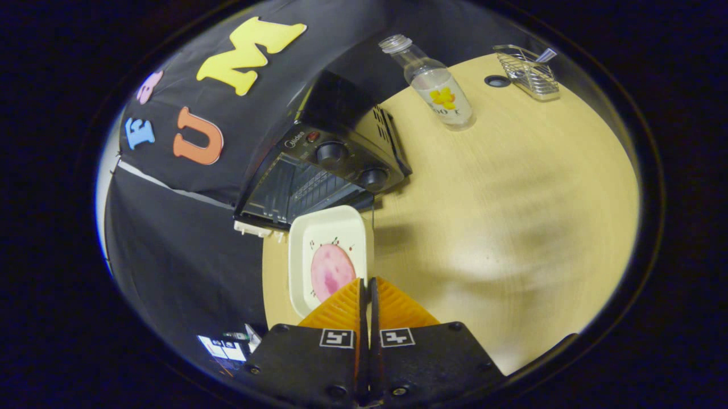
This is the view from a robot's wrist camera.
depth of the point at [481, 300]
Use a full sentence.
The camera sees the point at [481, 300] at a depth of 6.2 in.
What is the depth value of the point at [458, 171]? Use a full sentence.
The depth of the point at [458, 171] is 9.1 in.
what is distance of the point at [316, 132] to the camera
Use a full sentence.
In camera coordinates, the point at [316, 132] has a depth of 6.5 in.
Which is nearer to the camera, would you say: the point at [292, 198] or the point at [381, 195]? Use a full sentence.
Of the point at [292, 198] and the point at [381, 195], the shallower in depth is the point at [381, 195].
Which is farther away in this picture, the point at [250, 142] or the point at [247, 95]? Use a full sentence.
Of the two, the point at [250, 142] and the point at [247, 95], the farther is the point at [250, 142].
